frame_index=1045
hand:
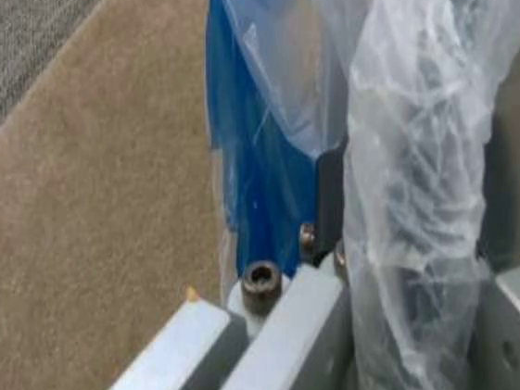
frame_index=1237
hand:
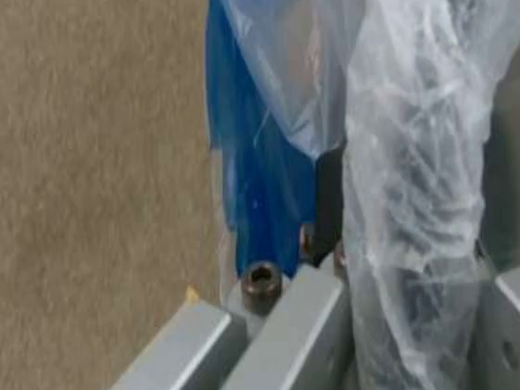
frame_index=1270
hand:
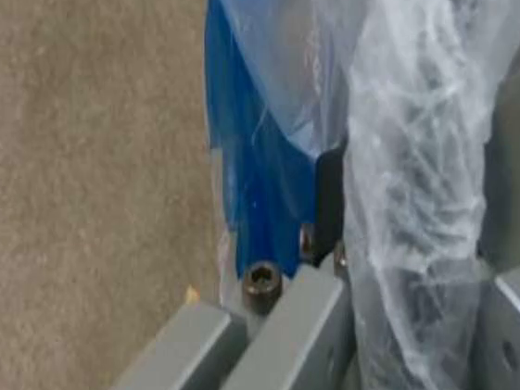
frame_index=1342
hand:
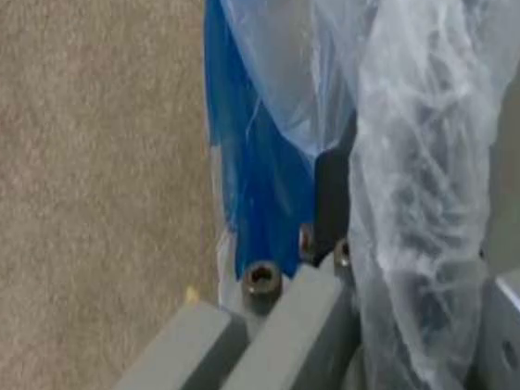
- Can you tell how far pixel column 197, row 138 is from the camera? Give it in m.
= 0.398
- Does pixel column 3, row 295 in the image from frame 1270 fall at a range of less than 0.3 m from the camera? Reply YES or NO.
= NO
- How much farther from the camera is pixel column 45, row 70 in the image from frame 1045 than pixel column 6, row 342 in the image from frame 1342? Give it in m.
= 0.095
